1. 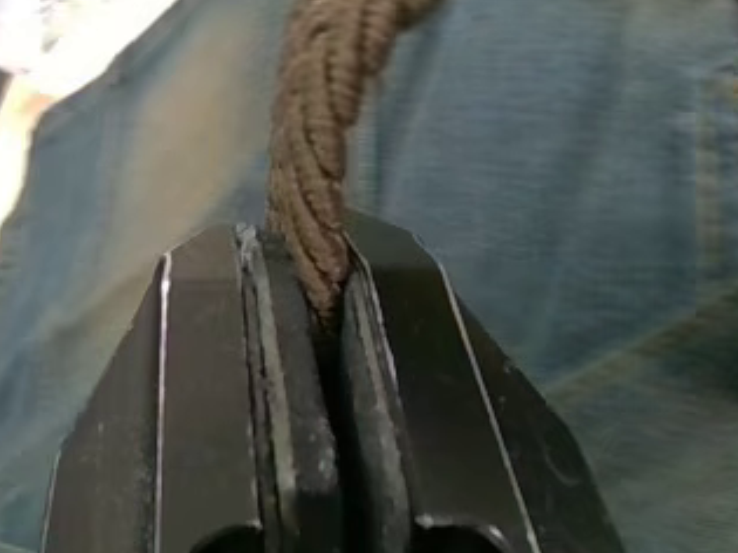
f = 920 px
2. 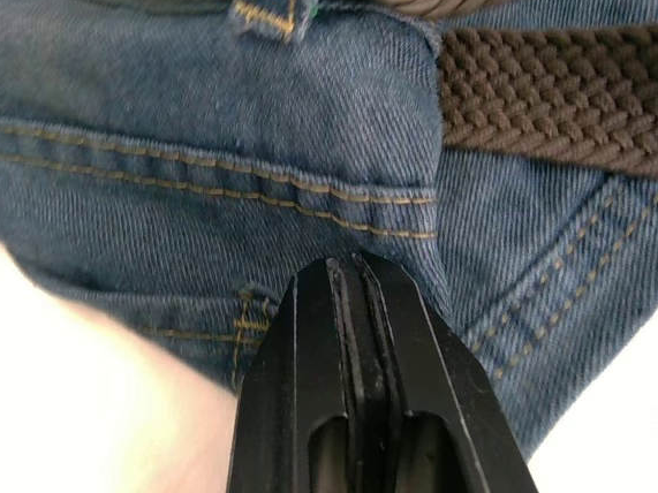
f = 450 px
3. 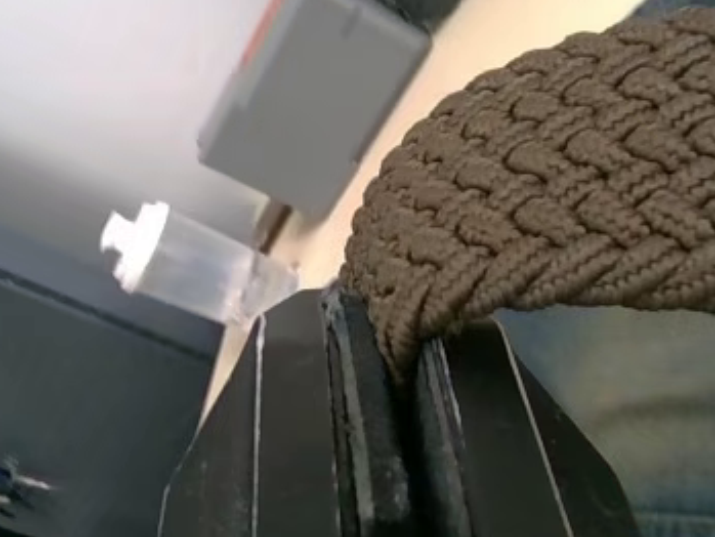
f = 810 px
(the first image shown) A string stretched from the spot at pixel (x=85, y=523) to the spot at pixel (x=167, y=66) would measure 37.1 centimetres.
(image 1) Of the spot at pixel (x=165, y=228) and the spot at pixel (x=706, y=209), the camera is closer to the spot at pixel (x=706, y=209).
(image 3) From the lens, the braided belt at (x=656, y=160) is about 7.3 centimetres away.
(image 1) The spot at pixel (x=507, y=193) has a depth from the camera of 17.6 centimetres.
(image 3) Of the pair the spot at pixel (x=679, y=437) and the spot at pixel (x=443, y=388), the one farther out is the spot at pixel (x=679, y=437).
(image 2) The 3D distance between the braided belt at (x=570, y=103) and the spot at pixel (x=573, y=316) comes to 4.6 centimetres.
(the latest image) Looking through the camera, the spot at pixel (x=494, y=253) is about 7.2 centimetres away.
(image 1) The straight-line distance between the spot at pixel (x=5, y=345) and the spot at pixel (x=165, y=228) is 14.4 centimetres.
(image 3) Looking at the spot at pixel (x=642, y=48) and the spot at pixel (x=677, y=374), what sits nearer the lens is the spot at pixel (x=642, y=48).
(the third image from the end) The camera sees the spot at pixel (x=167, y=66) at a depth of 40.4 centimetres.
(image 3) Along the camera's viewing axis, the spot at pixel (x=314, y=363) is 7.0 centimetres out.
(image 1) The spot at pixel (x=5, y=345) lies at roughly 41.5 centimetres from the camera.
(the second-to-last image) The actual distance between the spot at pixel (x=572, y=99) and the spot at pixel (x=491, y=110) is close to 1.8 centimetres.
